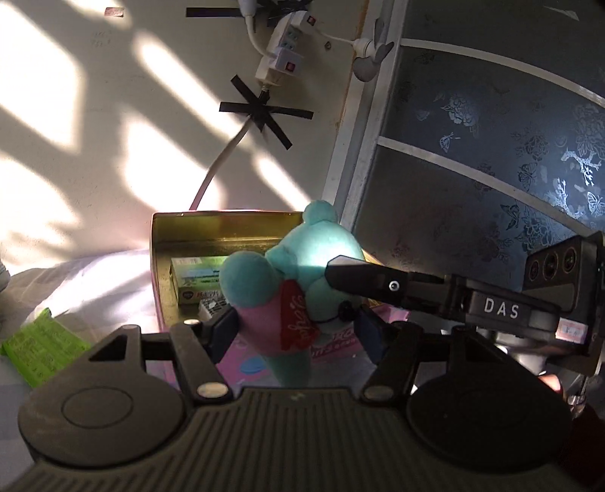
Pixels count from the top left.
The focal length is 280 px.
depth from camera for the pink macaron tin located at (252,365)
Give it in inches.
approximately 9.5 inches
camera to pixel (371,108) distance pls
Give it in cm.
approximately 64.8 centimetres
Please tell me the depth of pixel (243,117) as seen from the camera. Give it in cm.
approximately 48.9 centimetres
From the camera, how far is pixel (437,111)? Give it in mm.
approximately 541 millimetres
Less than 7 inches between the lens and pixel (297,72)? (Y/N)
N
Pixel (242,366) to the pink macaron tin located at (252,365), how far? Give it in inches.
approximately 0.4 inches
